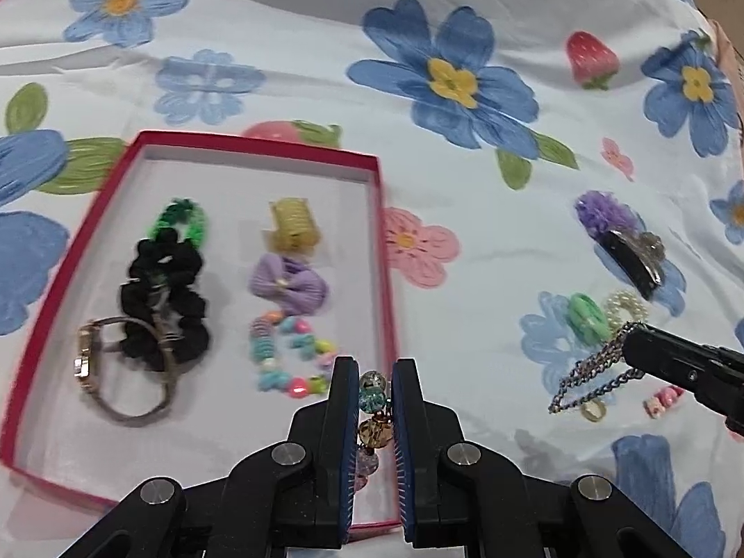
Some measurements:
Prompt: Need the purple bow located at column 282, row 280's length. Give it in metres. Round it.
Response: Somewhere around 0.05m.

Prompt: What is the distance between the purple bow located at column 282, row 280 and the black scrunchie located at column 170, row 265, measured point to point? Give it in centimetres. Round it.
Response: They're about 7cm apart.

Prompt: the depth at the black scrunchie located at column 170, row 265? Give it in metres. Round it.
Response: 0.23m or so.

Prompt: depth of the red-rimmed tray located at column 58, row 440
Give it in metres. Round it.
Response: It's about 0.17m away.

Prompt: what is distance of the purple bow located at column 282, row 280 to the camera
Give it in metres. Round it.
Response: Somewhere near 0.27m.

